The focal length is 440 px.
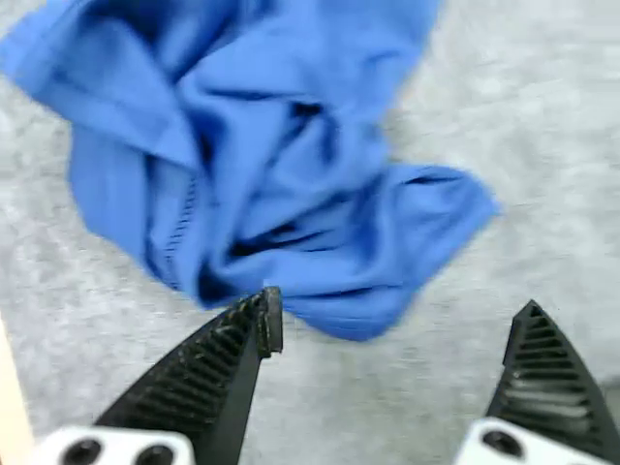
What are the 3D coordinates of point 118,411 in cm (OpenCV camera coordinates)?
(-3.4, 3.4, 8.3)

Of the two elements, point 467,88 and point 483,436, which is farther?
point 467,88

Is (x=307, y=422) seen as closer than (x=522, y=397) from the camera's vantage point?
No

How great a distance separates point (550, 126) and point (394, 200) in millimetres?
96

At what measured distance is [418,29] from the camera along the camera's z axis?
0.768 feet

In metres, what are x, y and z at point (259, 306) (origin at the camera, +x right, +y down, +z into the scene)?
(-0.011, 0.022, 0.120)

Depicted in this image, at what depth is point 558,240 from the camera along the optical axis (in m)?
0.225

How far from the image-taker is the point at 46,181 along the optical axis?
0.766ft

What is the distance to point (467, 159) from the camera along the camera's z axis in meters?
0.231

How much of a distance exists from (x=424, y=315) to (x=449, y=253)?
3.4cm

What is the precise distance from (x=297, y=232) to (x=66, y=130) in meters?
0.134

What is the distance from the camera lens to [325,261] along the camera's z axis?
8.25 inches

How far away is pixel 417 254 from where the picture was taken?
0.212m

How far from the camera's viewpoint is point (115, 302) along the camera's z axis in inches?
8.83

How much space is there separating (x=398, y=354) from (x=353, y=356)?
23 mm

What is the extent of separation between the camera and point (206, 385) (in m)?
0.091

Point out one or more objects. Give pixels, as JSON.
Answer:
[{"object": "blue shirt", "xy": [271, 165]}]

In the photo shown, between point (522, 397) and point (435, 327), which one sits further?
point (435, 327)
